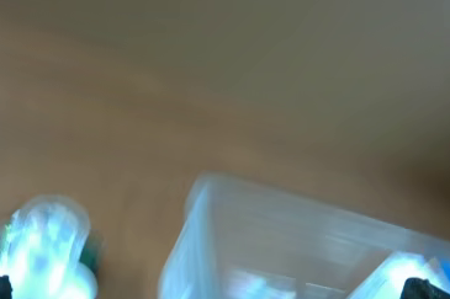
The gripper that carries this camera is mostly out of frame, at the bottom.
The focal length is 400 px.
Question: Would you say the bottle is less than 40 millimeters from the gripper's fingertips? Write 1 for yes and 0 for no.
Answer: 0

